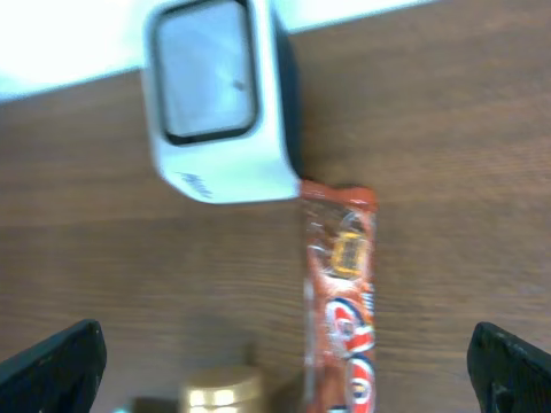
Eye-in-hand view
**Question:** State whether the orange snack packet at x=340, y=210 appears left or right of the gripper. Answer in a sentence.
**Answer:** To grasp the orange snack packet at x=340, y=210, the jaws have to slide right.

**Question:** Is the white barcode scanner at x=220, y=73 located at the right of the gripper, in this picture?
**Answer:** No.

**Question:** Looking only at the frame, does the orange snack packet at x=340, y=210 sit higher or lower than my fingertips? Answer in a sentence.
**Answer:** In the frame, the orange snack packet at x=340, y=210 appears higher than the fingertips.

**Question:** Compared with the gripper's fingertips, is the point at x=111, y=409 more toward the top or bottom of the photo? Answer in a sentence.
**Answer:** The point at x=111, y=409 is nearer the bottom of the photo than the gripper's fingertips.

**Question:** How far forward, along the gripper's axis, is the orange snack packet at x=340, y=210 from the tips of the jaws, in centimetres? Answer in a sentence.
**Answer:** Along where the gripper points, the separation between its tips and the orange snack packet at x=340, y=210 is 14.7 cm.

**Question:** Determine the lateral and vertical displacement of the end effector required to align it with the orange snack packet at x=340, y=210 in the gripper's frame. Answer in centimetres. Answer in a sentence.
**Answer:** It's 3.5 cm right and 3.2 cm down in the gripper's frame.

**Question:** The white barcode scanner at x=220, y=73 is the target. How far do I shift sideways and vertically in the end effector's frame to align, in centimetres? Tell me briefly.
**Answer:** Go 4.0 cm left and 5.0 cm up.

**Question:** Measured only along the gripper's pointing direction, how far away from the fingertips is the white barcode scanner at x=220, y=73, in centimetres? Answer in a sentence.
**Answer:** Projected onto the approach axis, the distance from the fingertips to the white barcode scanner at x=220, y=73 comes to 16.7 cm.

